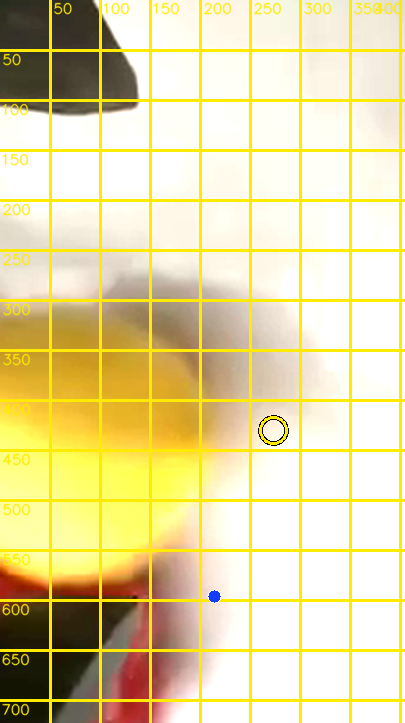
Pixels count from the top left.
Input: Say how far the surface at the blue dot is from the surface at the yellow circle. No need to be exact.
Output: about 47 mm
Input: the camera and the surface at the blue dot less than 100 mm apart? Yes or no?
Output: no
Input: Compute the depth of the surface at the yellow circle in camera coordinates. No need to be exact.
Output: about 181 mm
